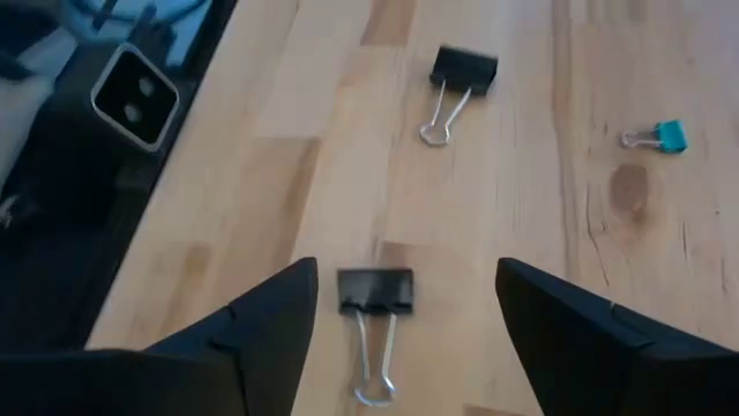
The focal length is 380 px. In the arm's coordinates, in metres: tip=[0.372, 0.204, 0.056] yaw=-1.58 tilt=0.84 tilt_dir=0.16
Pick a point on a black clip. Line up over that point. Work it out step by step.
Black clip: at (375, 292)
Spot straight below the gripper: (426, 313)
Offset right in the picture ≈ -0.022 m
Offset up in the picture ≈ 0.009 m
Picture right, in the arm's axes = (cos(yaw), sin(yaw)) = (cos(-1.58), sin(-1.58)) = (-0.009, -1.000)
Picture up, in the arm's axes = (-sin(yaw), cos(yaw)) = (1.000, -0.009)
Move = offset right × picture right + offset up × picture up = -0.022 × (-0.009, -1.000) + 0.009 × (1.000, -0.009) = (0.009, 0.022) m
Goal = tip + move = (0.372, 0.204) + (0.009, 0.022) = (0.381, 0.226) m
Length of the move = √(0.009² + 0.022²) = 0.024 m
Lined up before the move (within 0.02 m)? 0.024 ≥ 0.02, so no
